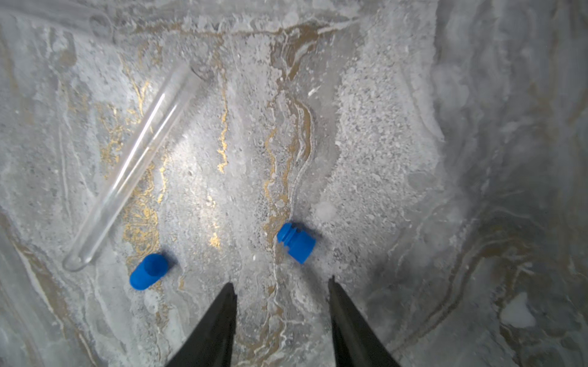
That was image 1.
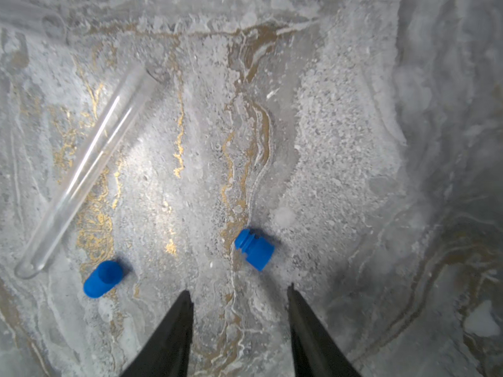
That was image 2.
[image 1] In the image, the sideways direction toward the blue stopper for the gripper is left.
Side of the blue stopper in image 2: left.
